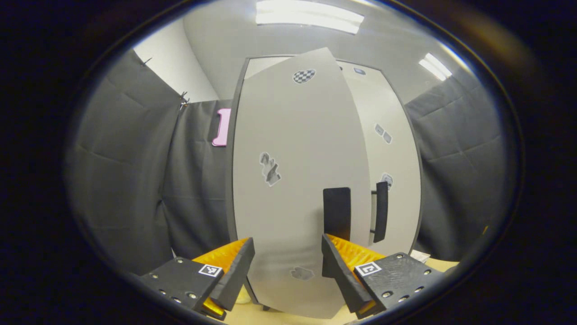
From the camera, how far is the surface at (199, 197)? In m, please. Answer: 0.408
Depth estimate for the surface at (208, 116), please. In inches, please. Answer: 17.4
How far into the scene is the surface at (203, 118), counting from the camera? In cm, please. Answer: 43.7
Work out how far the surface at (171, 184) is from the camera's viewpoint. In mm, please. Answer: 386
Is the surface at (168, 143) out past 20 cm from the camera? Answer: Yes
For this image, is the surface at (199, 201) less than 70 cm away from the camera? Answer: Yes
